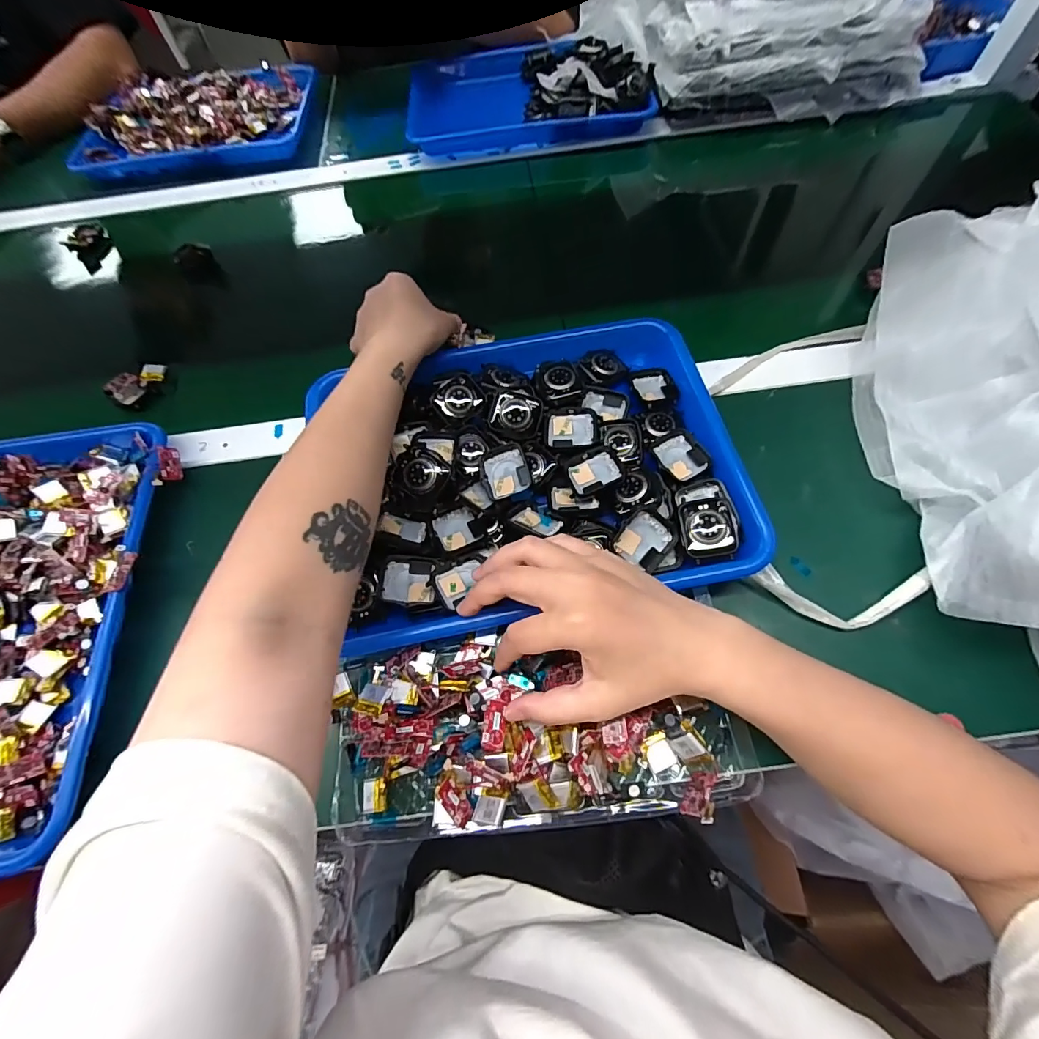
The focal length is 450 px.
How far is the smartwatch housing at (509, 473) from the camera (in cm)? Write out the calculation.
Edges: (500, 448), (515, 497)
Actual span ≈ 4.0 cm
Apparent span = √((515 - 500)² + (497 - 448)²) = 51 px
Depth = focal length · actual span / apparent span = 450 · 4.0 / 51 = 35.3 cm
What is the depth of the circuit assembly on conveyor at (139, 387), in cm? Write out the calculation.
Edges: (103, 392), (167, 369)
Actual span ≈ 6.8 cm
Apparent span = √((167 - 103)² + (392 - 369)²) = 68 px
Depth = focal length · actual span / apparent span = 450 · 6.8 / 68 = 45.0 cm
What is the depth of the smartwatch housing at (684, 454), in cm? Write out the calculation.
Edges: (664, 438), (696, 478)
Actual span ≈ 4.0 cm
Apparent span = √((696 - 664)² + (478 - 438)²) = 51 px
Depth = focal length · actual span / apparent span = 450 · 4.0 / 51 = 35.3 cm
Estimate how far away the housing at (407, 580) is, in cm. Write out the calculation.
Edges: (379, 588), (434, 588)
Actual span ≈ 3.9 cm
Apparent span = 434 - 379 = 55 px
Depth = focal length · actual span / apparent span = 450 · 3.9 / 55 = 31.9 cm
